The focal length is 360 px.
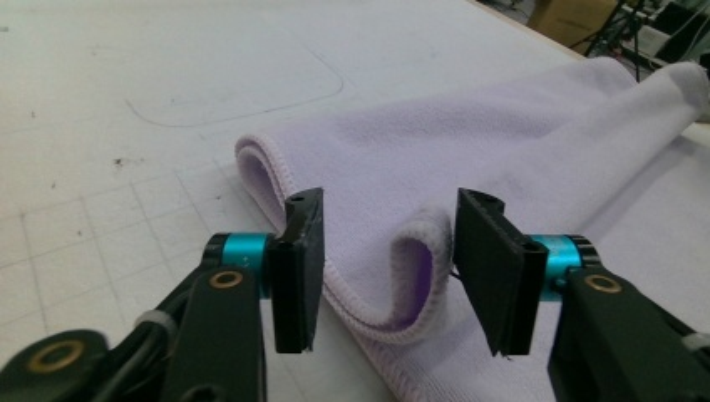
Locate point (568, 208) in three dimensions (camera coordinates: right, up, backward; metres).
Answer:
(0.108, -0.004, -0.184)

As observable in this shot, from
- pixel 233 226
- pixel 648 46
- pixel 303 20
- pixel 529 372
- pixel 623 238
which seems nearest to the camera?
pixel 529 372

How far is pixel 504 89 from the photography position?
0.273 metres

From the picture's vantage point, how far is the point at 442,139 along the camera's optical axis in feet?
0.687

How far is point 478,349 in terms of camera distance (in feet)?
0.402

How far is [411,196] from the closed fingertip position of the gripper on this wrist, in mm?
64

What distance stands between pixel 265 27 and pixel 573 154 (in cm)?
26.1

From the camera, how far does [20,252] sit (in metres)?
0.135

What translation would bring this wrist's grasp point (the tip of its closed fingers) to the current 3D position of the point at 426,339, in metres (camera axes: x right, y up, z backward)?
(0.013, -0.037, -0.004)

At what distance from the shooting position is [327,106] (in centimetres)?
24.8

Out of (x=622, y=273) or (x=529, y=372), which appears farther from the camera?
(x=622, y=273)

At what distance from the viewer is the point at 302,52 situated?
296 millimetres

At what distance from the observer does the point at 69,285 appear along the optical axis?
0.130 meters

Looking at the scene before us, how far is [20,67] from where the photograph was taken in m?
0.209

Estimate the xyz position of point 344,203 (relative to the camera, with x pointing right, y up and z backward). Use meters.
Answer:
(-0.005, -0.001, -0.160)

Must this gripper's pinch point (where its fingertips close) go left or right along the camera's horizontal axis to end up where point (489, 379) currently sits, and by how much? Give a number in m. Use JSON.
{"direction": "right", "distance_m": 0.033}

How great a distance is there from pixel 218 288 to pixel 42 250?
11.9 centimetres

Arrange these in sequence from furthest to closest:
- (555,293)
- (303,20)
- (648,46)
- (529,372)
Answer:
(648,46), (303,20), (529,372), (555,293)

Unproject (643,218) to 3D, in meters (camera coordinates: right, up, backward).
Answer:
(0.185, -0.011, -0.230)

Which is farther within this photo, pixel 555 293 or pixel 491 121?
pixel 491 121

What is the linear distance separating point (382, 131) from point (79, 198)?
0.473 ft

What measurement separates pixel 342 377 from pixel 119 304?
0.084 meters

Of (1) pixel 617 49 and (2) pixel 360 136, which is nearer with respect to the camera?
(2) pixel 360 136

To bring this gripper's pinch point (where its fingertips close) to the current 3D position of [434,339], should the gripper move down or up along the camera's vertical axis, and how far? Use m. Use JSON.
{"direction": "down", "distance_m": 0.037}

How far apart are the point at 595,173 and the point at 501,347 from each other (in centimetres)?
17.8

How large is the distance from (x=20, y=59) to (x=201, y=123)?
117 mm

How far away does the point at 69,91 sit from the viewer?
0.203m
